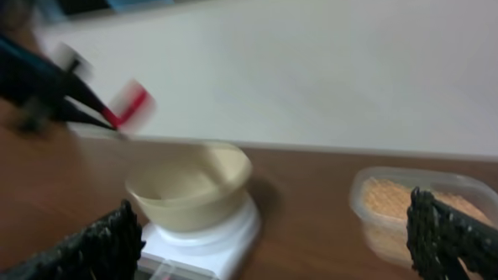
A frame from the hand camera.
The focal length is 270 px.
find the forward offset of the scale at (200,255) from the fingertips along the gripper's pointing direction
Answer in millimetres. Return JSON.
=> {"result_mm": 172}
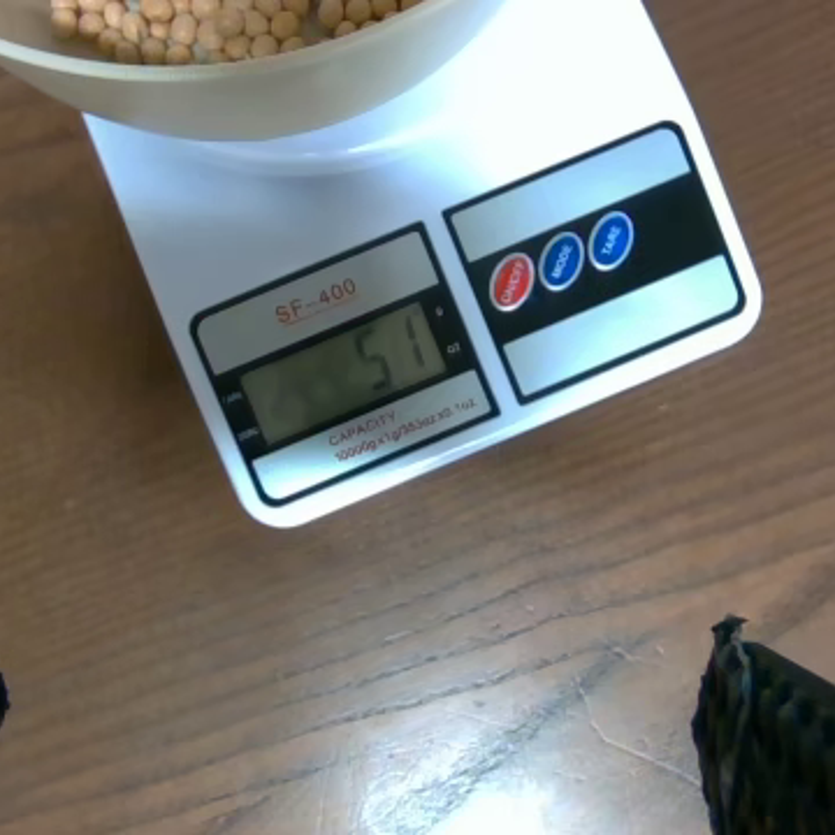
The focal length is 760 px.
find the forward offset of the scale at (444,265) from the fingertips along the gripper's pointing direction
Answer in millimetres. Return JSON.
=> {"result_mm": 125}
